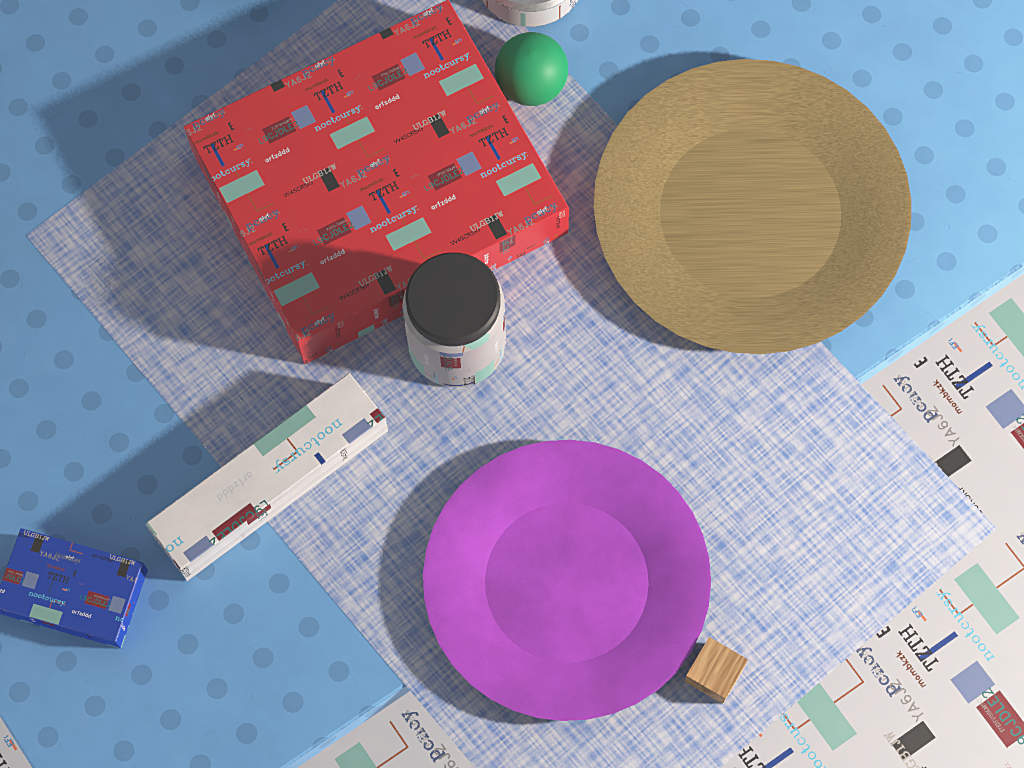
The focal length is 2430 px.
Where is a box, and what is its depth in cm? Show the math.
Pixel: (375, 176)
Edge pixels: (242, 246), (512, 111)
Apparent size = sqrt((512 - 242)**2 + (246 - 111)**2) = 302 px
Physical size ~ 22.8 cm
Depth = focal length * physical size / apparent size = 2430 * 22.8 / 302 = 183.5 cm
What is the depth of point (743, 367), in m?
1.825
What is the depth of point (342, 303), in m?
1.787
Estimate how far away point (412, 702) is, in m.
2.416
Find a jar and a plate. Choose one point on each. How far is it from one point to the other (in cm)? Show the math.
Jar: pixel (455, 319), depth ~ 172.6 cm
Plate: pixel (752, 206), depth ~ 186.0 cm
Gap across the image ~ 24.2 cm
Depth gap = 186.0 - 172.6 = 13.4 cm
Total distance = sqrt(gap across the image**2 + depth gap**2) = sqrt(24.2**2 + 13.4**2) = 27.7 cm
